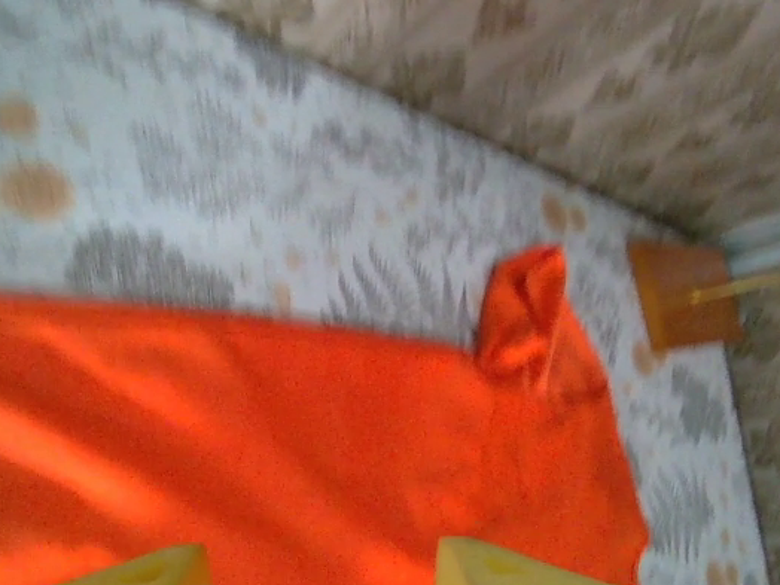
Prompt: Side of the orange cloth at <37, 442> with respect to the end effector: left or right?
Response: left

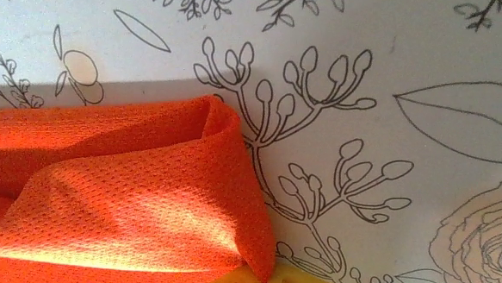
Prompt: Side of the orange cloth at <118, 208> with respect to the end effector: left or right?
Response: left

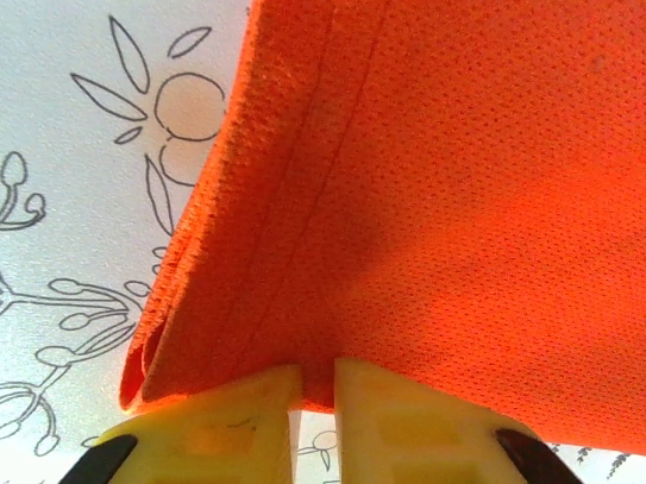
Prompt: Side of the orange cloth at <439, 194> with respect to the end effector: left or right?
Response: right

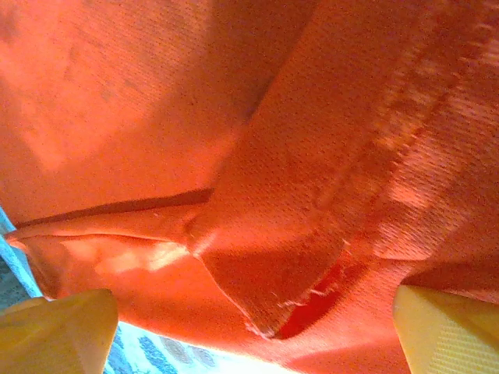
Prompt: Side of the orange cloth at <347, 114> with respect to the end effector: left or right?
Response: right

